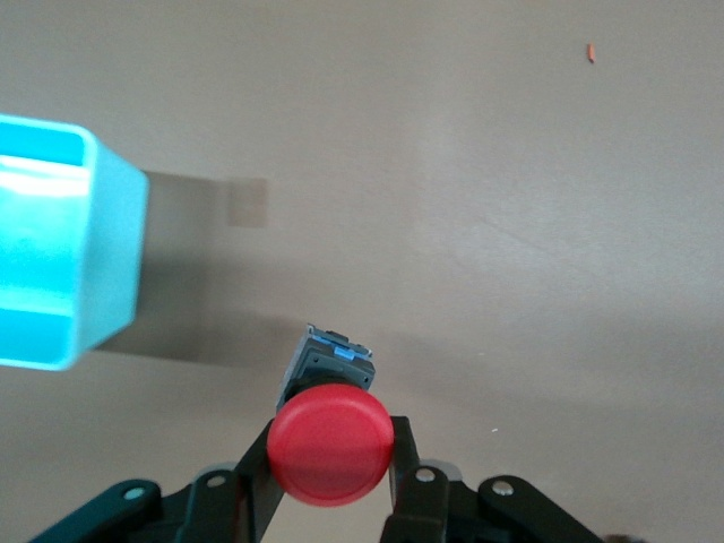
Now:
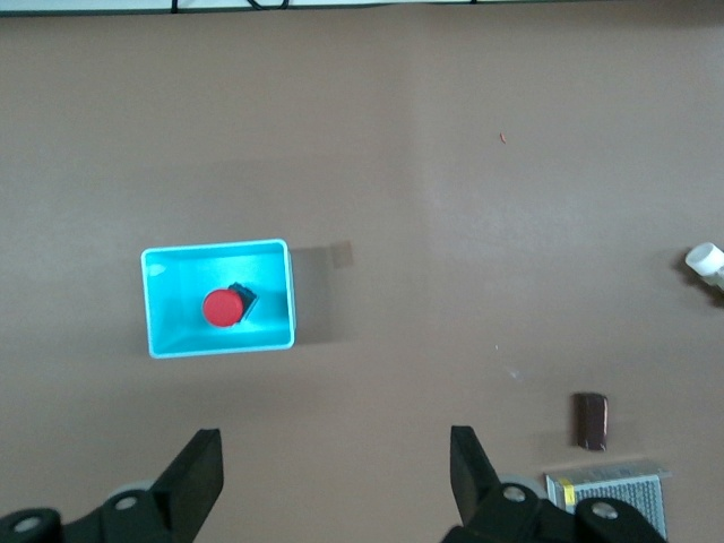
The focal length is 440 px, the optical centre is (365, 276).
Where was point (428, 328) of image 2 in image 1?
[380, 371]
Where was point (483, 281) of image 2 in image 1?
[498, 306]
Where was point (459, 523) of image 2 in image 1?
on the gripper
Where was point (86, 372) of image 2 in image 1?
out of view
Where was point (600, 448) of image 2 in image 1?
out of view
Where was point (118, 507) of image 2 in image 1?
on the gripper
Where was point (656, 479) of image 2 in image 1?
out of view
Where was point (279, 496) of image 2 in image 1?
out of view
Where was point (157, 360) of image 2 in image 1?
out of view
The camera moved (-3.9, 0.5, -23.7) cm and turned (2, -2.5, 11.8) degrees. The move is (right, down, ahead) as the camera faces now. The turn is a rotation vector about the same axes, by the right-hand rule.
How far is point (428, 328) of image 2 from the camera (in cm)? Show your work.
Match in image 1: (380, 371)
Lens distortion: small
Without the rotation = (380, 371) rotated by (-2, 2.5, -11.8) degrees = (420, 380)
Shift in y = 380 - 328 = 52 px
Pixels from centre = 380 - 276 = 104 px
Depth = (focal length * move down - pixels from centre * move ahead) / shift = (440 * 0.5 - 104 * (-23.7)) / 52 = (220 - (-2464.8)) / 52 = 2684.8 / 52 = 51.6 cm
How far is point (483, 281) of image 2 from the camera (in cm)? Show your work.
Match in image 1: (498, 306)
Lens distortion: small
Without the rotation = (498, 306) rotated by (-2, 2.5, -11.8) degrees = (524, 292)
Shift in x = 524 - 483 = 41 px
Pixels from centre = 524 - 365 = 159 px
Depth = (focal length * move right - pixels from centre * move ahead) / shift = (440 * (-3.9) - 159 * (-23.7)) / 41 = (-1716 - (-3768.3)) / 41 = 2052.3 / 41 = 50.1 cm
